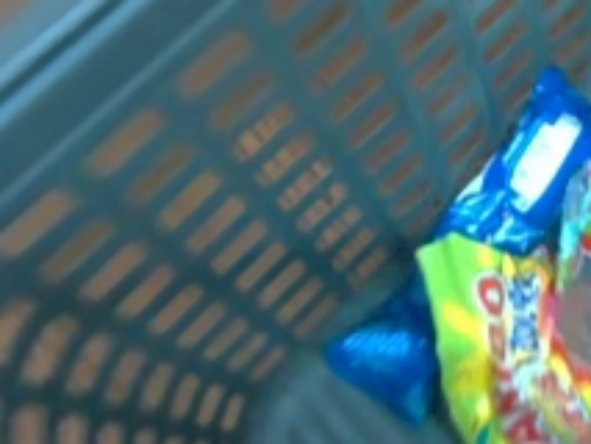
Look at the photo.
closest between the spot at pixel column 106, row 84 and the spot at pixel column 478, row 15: spot at pixel column 106, row 84
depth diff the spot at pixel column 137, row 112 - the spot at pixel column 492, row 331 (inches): -3.9
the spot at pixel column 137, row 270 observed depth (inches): 12.9
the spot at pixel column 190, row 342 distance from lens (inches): 15.0
